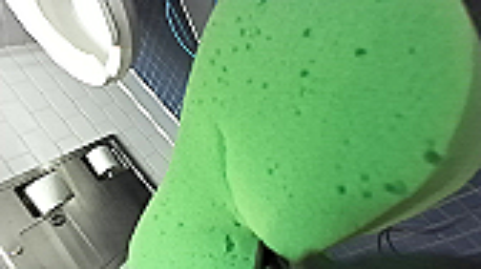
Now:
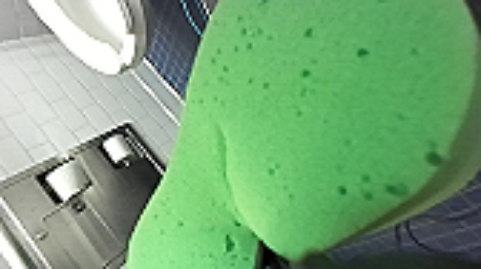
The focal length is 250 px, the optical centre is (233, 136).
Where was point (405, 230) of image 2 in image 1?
[385, 241]
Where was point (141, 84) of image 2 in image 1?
[127, 95]
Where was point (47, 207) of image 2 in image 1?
[24, 221]
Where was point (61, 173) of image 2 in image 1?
[41, 184]
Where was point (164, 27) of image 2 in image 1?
[152, 39]
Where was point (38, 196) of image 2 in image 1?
[15, 209]
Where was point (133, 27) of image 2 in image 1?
[118, 39]
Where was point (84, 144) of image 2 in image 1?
[66, 155]
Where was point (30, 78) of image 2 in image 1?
[12, 87]
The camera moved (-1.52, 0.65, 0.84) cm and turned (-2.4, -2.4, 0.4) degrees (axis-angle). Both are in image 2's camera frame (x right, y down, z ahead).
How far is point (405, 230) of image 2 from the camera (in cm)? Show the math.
Same point in image 1: (385, 241)
Lens distortion: small
Without the rotation = (385, 241) rotated by (2.4, 2.4, -0.4) degrees = (398, 230)
Disparity in x = 398 - 405 = -7 px, too small to triangulate
Depth ~ 85.7 cm
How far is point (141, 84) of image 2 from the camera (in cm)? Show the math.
Same point in image 1: (127, 95)
Lens distortion: small
Without the rotation = (127, 95) rotated by (2.4, 2.4, -0.4) degrees = (138, 86)
Disparity in x = 138 - 141 = -3 px, too small to triangulate
Depth ~ 120.2 cm
